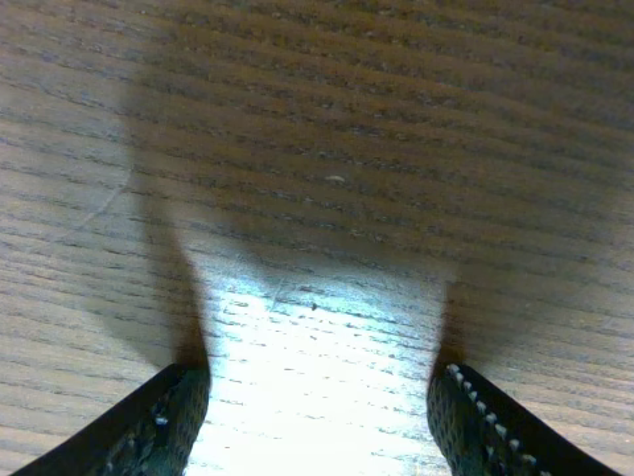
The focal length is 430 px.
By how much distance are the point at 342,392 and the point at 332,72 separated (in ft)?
0.222

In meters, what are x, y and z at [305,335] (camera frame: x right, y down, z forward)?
(-0.002, 0.020, 0.090)

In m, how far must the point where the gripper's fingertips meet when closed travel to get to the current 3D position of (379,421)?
0.019

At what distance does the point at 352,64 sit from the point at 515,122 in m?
0.029

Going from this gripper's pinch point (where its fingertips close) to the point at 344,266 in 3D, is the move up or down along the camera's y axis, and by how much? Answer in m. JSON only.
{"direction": "up", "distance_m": 0.028}

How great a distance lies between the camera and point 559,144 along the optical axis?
7.2 cm

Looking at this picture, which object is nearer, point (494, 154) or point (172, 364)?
point (494, 154)

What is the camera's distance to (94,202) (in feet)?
0.254

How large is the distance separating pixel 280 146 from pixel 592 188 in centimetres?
5.5

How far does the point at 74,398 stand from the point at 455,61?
107 millimetres

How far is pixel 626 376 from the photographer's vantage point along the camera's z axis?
3.69 inches

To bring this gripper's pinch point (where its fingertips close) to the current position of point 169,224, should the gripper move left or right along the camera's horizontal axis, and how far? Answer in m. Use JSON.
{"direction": "left", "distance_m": 0.026}

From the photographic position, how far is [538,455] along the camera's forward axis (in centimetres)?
6.1

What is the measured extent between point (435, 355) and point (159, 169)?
2.63 inches

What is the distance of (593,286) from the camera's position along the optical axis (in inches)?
3.30

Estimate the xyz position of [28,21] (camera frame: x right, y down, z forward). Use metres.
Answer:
(-0.044, -0.033, 0.064)

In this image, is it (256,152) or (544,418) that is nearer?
(256,152)

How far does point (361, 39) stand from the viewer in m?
0.065

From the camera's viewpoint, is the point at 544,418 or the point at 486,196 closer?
the point at 486,196

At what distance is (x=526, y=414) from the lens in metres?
0.071

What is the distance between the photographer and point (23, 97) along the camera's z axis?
0.069 metres

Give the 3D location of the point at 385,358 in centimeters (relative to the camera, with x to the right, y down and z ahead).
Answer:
(1.5, 2.6, 9.2)

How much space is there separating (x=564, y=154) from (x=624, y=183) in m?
0.013

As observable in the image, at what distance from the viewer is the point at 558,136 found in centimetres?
7.1

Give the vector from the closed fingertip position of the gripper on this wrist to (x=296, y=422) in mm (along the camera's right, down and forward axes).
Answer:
(-4, 10, 6)
